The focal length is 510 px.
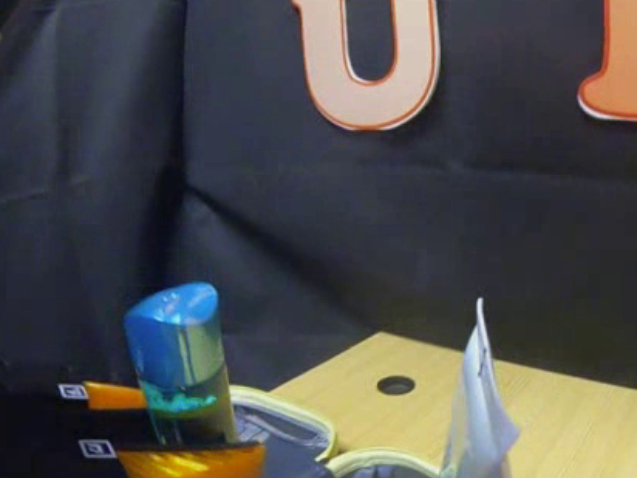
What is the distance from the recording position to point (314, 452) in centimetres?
45.5

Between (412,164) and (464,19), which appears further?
(412,164)

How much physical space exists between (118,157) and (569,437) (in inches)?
34.05

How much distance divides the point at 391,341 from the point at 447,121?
1.394ft

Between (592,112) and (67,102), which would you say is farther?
(67,102)

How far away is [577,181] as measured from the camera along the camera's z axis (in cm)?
48.5

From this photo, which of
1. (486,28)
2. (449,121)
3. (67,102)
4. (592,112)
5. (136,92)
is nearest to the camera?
(592,112)

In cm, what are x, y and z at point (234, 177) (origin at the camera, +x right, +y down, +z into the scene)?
(-16.3, -13.2, 92.0)

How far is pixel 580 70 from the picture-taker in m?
0.440

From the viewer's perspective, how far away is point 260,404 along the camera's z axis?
558mm

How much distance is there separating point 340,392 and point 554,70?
544 mm

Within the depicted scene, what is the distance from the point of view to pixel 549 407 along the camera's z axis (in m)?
0.529

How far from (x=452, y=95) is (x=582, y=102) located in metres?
0.160

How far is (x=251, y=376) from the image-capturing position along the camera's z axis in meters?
0.919

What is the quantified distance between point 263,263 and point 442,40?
1.781 feet

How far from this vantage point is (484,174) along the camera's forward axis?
1.850ft

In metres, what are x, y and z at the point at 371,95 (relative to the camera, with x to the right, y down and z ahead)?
(0.062, -0.221, 0.643)

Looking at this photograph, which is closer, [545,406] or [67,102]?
[545,406]

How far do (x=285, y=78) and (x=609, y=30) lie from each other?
49.0cm

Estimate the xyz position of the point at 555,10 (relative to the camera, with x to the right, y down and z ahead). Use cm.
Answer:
(22.9, -29.1, 43.6)

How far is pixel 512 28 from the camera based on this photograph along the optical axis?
0.478 m

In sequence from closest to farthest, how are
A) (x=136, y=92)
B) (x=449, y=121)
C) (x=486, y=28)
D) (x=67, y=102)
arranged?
1. (x=486, y=28)
2. (x=449, y=121)
3. (x=67, y=102)
4. (x=136, y=92)

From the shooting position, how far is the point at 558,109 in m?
0.472
